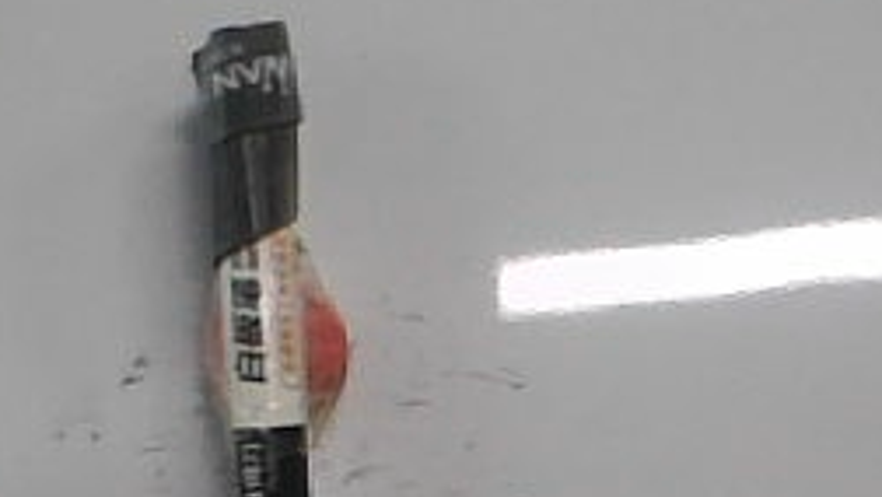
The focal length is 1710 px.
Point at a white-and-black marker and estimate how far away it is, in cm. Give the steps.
Pixel: (246, 71)
Endpoints: (222, 356), (306, 348)
Size in the image = √((306 − 222)² + (356 − 348)²) = 84 px
True size ≈ 1.6 cm
Depth = focal length × true size ÷ size in the image = 1710 × 1.6 ÷ 84 = 32.6 cm
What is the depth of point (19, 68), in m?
0.346
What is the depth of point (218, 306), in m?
0.327
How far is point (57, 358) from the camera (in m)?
0.345
